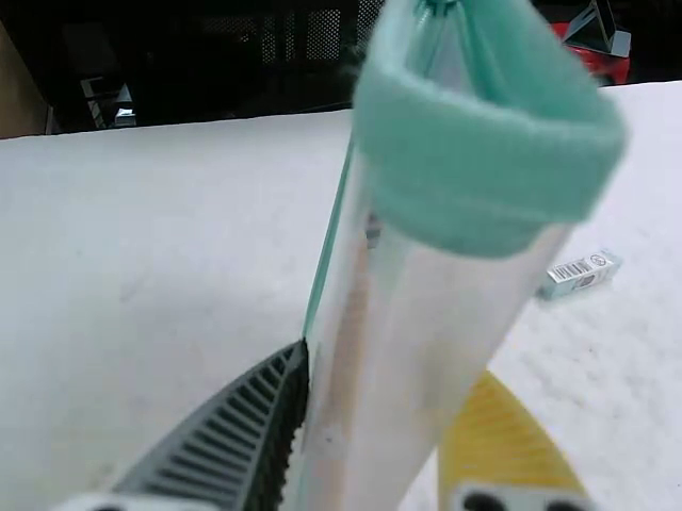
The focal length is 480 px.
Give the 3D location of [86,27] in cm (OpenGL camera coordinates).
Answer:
(-70.3, 63.0, -132.6)

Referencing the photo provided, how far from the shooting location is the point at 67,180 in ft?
1.23

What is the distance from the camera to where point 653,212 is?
15.35 inches

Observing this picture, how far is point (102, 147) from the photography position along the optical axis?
0.41m

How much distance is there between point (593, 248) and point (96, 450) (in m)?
0.35

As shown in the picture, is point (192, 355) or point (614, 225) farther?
point (614, 225)

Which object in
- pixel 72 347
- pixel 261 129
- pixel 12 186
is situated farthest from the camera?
pixel 261 129

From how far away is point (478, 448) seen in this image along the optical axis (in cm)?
9.6

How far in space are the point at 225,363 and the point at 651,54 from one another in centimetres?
172.0

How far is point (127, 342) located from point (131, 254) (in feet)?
0.23

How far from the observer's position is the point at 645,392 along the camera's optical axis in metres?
0.28

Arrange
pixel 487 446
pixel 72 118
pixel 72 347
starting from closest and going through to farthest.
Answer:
pixel 487 446 → pixel 72 347 → pixel 72 118

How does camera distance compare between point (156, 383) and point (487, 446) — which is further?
point (156, 383)

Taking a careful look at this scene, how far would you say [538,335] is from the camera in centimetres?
30.0

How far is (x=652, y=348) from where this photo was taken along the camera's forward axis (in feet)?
0.98

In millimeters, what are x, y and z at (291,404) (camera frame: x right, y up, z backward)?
(-12, -35, -113)

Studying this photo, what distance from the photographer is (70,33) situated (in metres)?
1.32

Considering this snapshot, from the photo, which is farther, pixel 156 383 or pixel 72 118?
pixel 72 118

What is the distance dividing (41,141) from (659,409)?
19.25 inches

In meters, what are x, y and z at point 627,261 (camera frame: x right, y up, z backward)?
(0.207, -0.004, -0.351)

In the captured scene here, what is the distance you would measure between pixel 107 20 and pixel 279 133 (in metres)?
0.23

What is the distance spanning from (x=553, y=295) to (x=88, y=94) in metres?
1.52

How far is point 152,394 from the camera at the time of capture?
0.841ft
